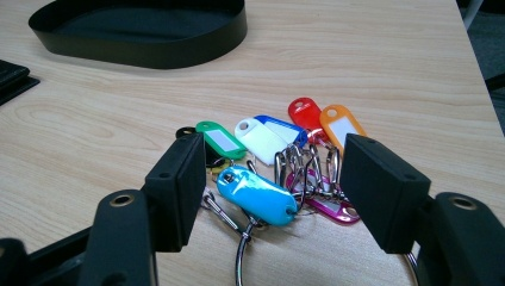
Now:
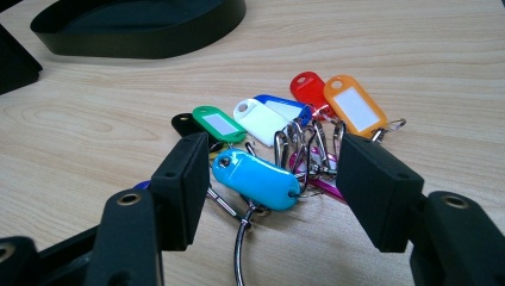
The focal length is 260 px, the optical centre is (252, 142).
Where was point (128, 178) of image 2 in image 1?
[129, 186]
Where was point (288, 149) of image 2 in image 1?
[286, 169]
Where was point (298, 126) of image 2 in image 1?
[297, 150]
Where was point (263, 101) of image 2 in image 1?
[263, 122]
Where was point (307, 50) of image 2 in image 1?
[304, 76]
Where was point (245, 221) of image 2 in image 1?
[246, 234]
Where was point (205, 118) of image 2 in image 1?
[208, 133]
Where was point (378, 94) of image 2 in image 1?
[367, 124]
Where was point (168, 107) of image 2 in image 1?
[170, 119]
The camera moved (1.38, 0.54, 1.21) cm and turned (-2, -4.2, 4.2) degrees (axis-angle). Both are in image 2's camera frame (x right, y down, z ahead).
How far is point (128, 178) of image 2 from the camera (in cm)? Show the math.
Match in image 1: (129, 186)
Lens distortion: small
With the camera's turn undone = (129, 186) rotated by (2, 4.2, -4.2) degrees = (155, 183)
Parallax in x = 155 - 128 = 27 px
Pixels from centre = 155 - 252 = -97 px
Depth = (focal length * move right - pixels from centre * move ahead) / parallax = (260 * 1.38 - (-97) * 1.21) / 27 = (358.8 - (-117.37)) / 27 = 476.17 / 27 = 17.6 cm
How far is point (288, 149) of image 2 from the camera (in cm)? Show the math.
Match in image 1: (286, 169)
Lens distortion: small
With the camera's turn undone = (286, 169) rotated by (2, 4.2, -4.2) degrees = (307, 157)
Parallax in x = 307 - 288 = 19 px
Pixels from centre = 307 - 252 = 55 px
Depth = (focal length * move right - pixels from centre * move ahead) / parallax = (260 * 1.38 - 55 * 1.21) / 19 = (358.8 - 66.55) / 19 = 292.25 / 19 = 15.4 cm
